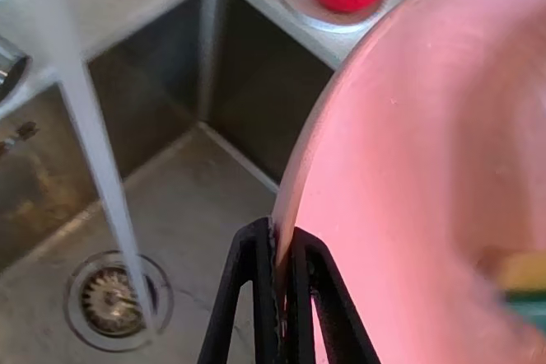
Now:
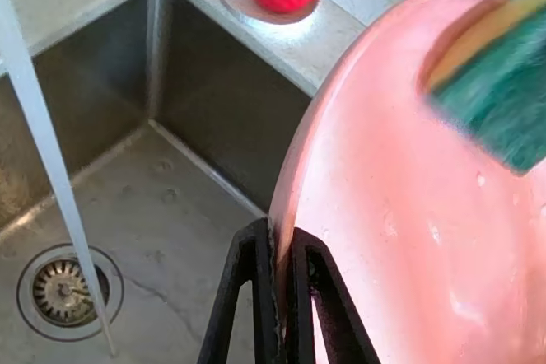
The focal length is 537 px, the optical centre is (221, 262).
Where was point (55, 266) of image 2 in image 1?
[103, 274]
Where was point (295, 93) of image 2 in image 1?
hidden
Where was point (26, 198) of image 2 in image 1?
[75, 205]
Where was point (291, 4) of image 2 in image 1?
[356, 3]
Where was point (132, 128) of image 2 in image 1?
[182, 131]
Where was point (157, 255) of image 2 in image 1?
[206, 264]
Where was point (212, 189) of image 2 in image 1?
[264, 194]
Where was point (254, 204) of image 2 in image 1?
hidden
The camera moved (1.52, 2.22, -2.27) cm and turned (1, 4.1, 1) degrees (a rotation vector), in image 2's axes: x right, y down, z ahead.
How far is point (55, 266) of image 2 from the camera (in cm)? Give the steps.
In image 1: (103, 274)
Lens distortion: small
Corrected for the turn = (103, 274) rotated by (-1, -4.1, -1) degrees = (62, 286)
Parallax in y = 286 - 266 = 20 px
Pixels from centre = 286 - 262 = 24 px
Depth = (focal length * move down - pixels from centre * move ahead) / parallax = (537 * 2.22 - 24 * (-2.27)) / 20 = (1192.14 - (-54.48)) / 20 = 1246.62 / 20 = 62.3 cm
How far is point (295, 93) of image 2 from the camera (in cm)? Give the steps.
In image 1: hidden, so can't triangulate
Depth ~ 52.0 cm
